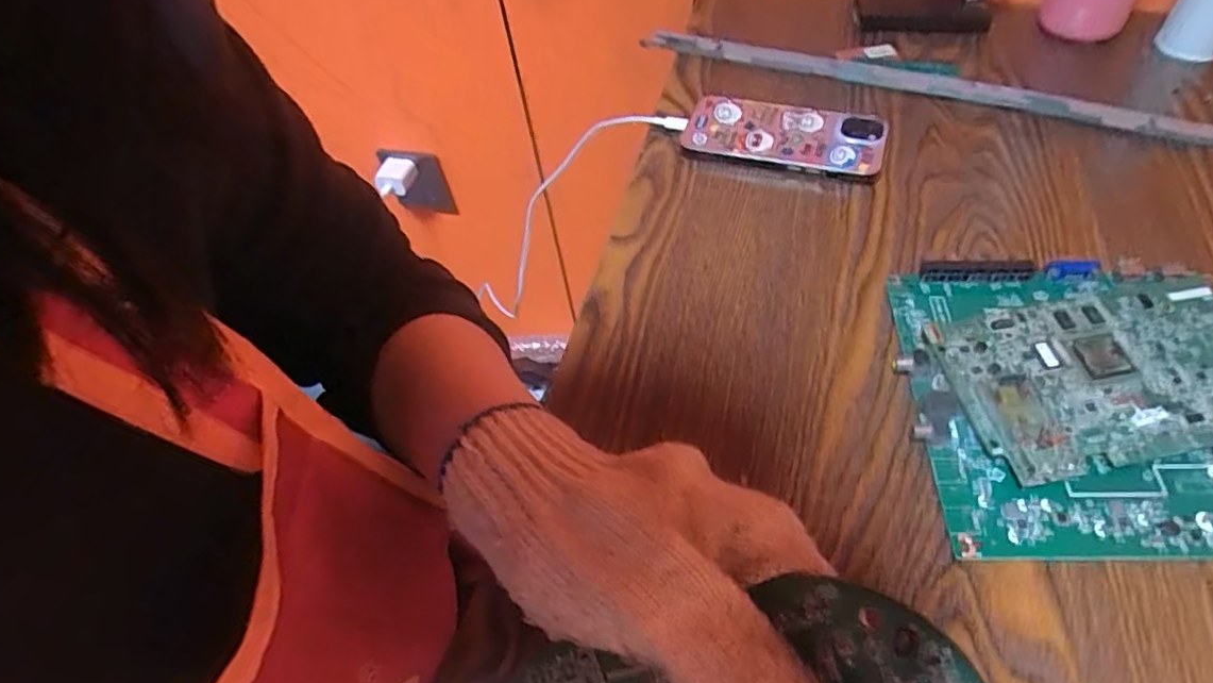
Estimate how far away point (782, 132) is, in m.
0.47
